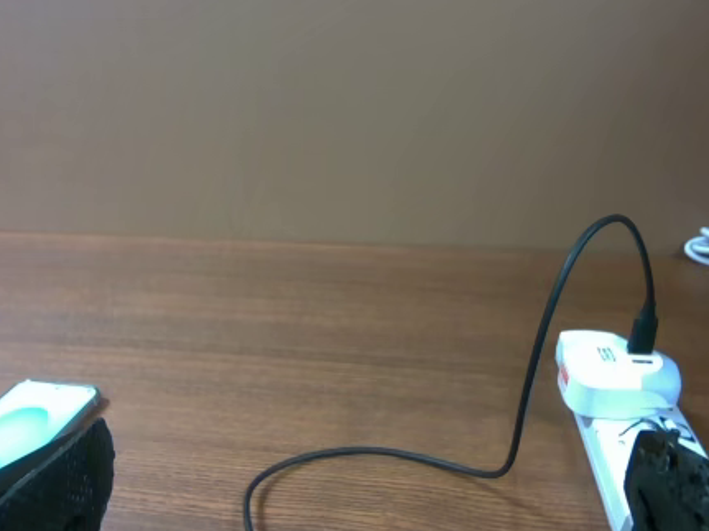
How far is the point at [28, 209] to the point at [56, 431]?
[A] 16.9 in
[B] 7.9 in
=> A
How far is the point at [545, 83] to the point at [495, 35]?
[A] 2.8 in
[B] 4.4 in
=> A
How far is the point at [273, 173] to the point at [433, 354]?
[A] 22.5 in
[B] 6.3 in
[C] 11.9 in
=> C
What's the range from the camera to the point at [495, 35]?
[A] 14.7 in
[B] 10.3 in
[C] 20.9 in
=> C
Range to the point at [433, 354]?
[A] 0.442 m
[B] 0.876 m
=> A
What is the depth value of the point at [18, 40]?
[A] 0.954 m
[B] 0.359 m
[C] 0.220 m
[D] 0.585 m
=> D
